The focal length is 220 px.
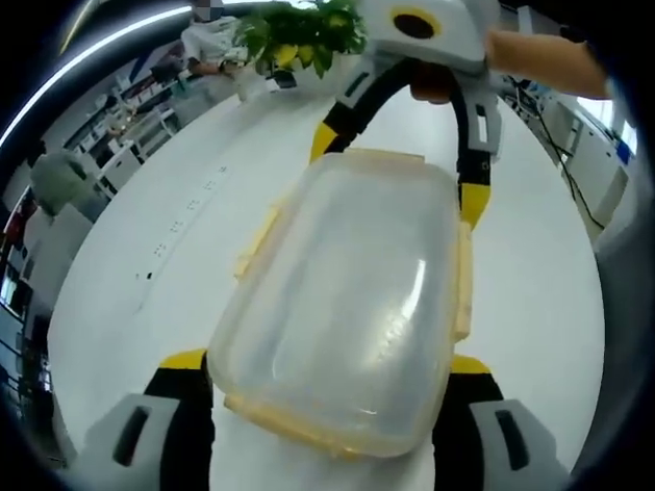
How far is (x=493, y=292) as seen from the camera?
14.5cm

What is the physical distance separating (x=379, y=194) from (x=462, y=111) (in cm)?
8.7

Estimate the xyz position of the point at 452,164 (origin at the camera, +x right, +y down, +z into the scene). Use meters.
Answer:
(0.166, -0.109, 0.245)

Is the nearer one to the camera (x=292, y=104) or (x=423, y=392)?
(x=423, y=392)

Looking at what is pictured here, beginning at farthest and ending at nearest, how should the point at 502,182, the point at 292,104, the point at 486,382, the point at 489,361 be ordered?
the point at 292,104
the point at 502,182
the point at 489,361
the point at 486,382

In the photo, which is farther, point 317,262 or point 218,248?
point 218,248

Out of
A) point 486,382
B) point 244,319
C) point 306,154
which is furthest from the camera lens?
point 306,154

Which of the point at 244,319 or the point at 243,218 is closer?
the point at 244,319

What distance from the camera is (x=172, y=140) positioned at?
2.019 feet

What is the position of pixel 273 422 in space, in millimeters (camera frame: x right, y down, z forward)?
(-21, 70, 64)

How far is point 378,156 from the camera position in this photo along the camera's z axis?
5.97 inches

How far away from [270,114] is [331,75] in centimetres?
18.4

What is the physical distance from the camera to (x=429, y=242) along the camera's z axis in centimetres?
10.6

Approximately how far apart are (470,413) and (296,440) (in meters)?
0.066

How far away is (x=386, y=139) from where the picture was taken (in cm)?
29.7

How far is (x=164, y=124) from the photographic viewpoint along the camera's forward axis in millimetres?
1753

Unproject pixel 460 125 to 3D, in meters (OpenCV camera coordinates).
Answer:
(0.089, -0.081, 0.111)

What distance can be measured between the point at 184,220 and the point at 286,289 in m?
0.259

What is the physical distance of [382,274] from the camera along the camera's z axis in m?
0.101

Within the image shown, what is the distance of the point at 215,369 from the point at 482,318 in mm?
184

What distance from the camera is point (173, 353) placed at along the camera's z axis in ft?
0.515

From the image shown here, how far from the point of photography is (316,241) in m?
0.116

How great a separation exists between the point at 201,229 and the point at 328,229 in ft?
0.674
